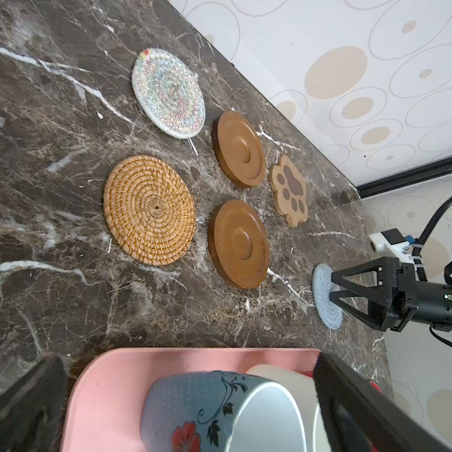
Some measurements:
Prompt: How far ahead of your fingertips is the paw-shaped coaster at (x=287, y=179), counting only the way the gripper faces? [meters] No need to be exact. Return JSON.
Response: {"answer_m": 0.37}

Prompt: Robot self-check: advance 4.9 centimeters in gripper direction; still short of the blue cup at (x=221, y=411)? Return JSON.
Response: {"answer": false}

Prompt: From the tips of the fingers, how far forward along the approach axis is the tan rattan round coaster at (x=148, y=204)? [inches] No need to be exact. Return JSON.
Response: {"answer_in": 7}

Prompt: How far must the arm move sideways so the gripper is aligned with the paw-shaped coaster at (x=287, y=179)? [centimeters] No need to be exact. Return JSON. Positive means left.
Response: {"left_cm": -18}

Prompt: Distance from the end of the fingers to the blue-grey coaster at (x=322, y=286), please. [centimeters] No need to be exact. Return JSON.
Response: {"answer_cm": 44}

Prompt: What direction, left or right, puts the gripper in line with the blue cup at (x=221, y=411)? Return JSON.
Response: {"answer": "right"}

